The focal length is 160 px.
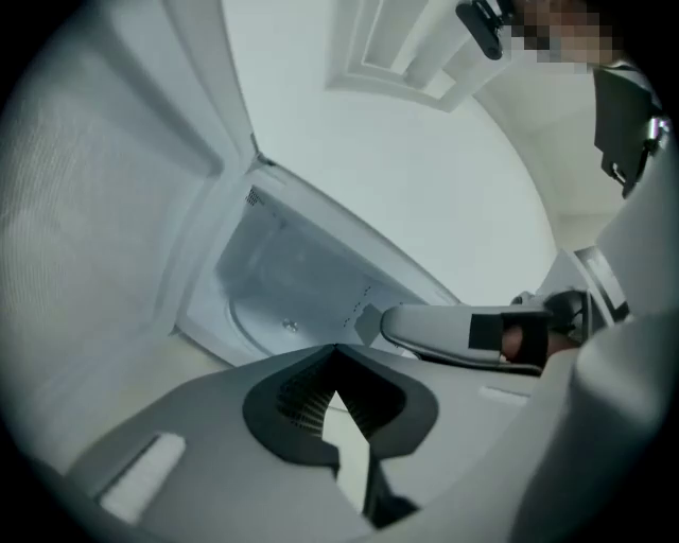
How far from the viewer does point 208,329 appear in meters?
0.162

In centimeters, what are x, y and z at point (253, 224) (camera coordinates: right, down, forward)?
(-14.9, -8.0, 25.7)

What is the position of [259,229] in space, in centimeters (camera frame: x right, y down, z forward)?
(-15.8, -8.1, 30.0)

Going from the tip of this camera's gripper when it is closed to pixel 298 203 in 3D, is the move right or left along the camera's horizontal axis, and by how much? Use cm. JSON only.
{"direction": "left", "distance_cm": 5.0}

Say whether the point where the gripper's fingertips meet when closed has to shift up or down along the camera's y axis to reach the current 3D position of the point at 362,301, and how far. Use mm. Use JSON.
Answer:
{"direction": "down", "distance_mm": 37}

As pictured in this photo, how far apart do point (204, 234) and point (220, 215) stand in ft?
0.083

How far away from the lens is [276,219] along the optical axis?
32.5cm

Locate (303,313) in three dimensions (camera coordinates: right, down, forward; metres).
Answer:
(-0.085, 0.111, 0.392)

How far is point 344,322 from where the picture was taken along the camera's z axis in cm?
43.9

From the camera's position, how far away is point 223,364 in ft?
0.572

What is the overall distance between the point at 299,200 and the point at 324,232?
0.044 metres

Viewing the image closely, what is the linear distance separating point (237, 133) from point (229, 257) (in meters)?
0.211

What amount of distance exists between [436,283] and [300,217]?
19.7 cm

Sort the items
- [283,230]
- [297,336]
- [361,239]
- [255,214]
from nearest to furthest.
[361,239] → [255,214] → [297,336] → [283,230]

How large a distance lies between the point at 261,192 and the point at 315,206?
6.4 cm

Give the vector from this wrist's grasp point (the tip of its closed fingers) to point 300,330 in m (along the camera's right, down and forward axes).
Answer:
(-0.086, 0.075, 0.211)

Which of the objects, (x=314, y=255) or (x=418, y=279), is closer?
(x=418, y=279)

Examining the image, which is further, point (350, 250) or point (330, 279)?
point (330, 279)

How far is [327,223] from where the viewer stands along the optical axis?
0.170 meters

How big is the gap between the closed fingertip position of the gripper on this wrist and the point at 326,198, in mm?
142

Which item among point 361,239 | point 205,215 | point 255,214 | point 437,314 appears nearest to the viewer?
point 437,314

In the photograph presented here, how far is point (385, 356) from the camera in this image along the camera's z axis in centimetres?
8.3

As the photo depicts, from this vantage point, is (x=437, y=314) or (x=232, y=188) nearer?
(x=437, y=314)

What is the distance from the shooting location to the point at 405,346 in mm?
92

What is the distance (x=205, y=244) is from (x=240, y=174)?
0.081 m

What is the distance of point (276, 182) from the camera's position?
0.155 m

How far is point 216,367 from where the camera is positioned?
0.537 feet
